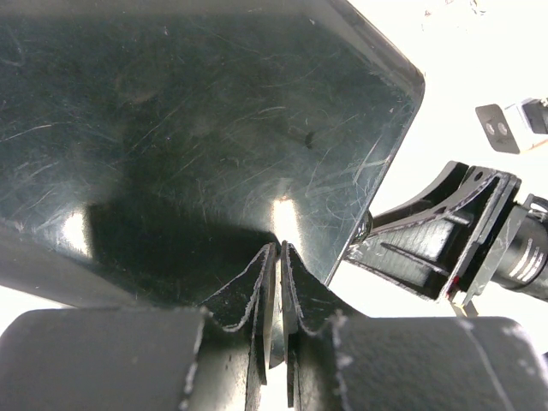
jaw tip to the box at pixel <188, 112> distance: 2.7 inches
